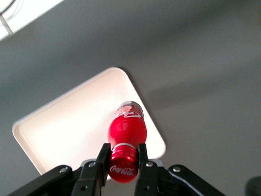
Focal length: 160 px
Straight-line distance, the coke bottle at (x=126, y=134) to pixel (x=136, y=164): four centimetres.
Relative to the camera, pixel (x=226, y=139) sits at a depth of forty centimetres.
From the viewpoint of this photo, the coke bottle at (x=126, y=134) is sixteen centimetres away.
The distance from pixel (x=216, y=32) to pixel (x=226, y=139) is twenty-seven centimetres.
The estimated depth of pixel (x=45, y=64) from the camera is forty centimetres.
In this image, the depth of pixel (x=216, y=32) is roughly thirty-six centimetres.
